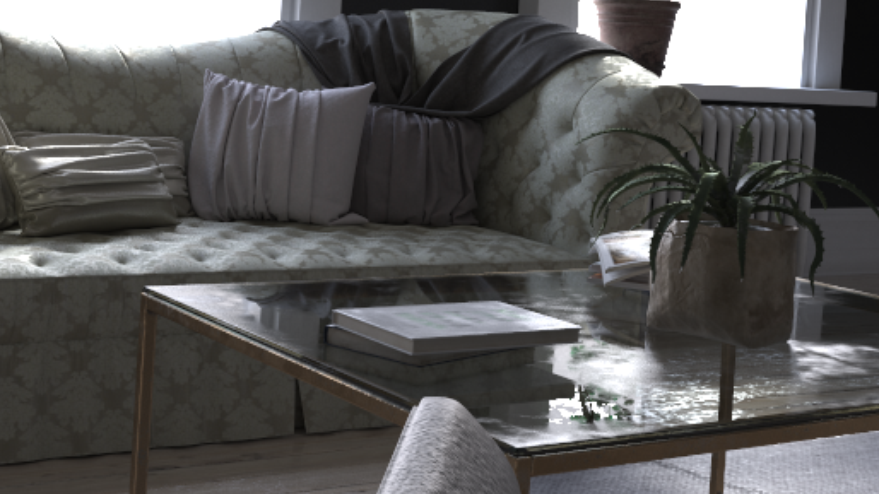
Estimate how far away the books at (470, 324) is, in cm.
227.0
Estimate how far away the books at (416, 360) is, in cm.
232.8
